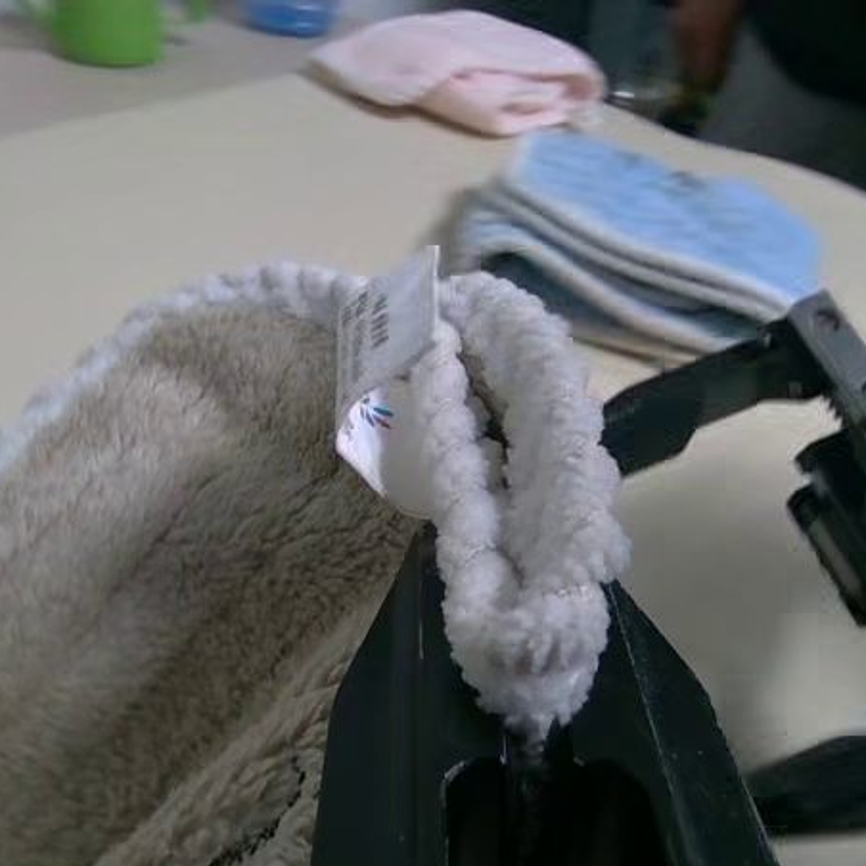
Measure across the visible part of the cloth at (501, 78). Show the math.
Physical size ≈ 19.3 cm
Endpoints: (347, 36), (595, 104)
Apparent size = √((595 - 347)² + (104 - 36)²) = 257 px
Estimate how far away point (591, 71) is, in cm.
57.4
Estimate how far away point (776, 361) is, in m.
0.166
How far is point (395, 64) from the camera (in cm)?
49.9
